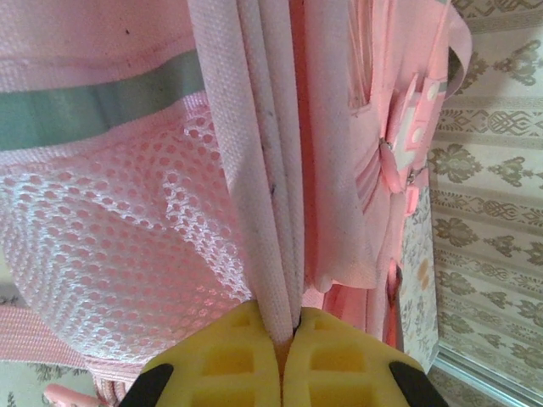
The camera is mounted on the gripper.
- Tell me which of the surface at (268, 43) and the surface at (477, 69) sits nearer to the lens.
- The surface at (268, 43) is closer to the camera.
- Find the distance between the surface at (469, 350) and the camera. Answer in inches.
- About 29.5 inches from the camera.
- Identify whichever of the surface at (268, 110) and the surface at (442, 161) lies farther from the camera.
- I think the surface at (442, 161).
